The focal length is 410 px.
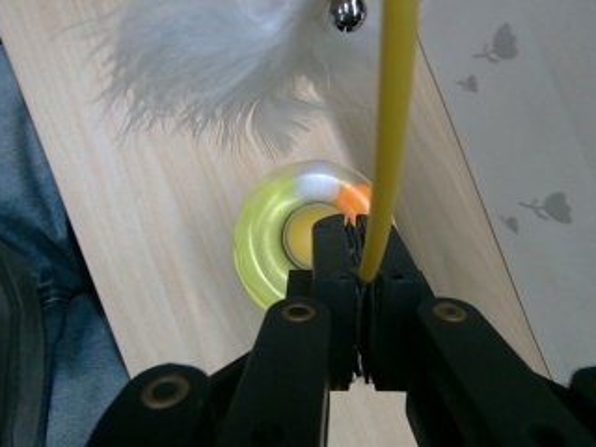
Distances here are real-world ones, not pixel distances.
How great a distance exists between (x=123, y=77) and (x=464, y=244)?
0.911 ft

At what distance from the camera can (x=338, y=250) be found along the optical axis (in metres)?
0.099

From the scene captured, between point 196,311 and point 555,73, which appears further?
point 196,311

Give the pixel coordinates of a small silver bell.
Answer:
(349, 12)

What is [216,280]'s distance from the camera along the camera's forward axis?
289 mm

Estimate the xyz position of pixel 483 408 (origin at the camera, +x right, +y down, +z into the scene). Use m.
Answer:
(0.024, 0.024, 0.051)

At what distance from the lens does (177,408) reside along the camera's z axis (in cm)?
5.5

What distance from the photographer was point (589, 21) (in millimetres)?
163

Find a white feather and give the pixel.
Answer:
(200,56)

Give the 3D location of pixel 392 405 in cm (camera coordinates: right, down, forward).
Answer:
(6.8, 13.1, 28.8)

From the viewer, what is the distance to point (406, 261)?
0.088 meters

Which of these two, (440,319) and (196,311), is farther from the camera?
(196,311)

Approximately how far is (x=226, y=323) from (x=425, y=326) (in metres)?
0.235

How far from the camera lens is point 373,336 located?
83mm

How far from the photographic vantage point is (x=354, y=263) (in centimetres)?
9.3

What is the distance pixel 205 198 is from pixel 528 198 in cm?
21.3

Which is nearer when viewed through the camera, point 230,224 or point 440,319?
point 440,319

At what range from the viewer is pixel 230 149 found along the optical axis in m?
0.296

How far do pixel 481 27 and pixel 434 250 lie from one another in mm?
150
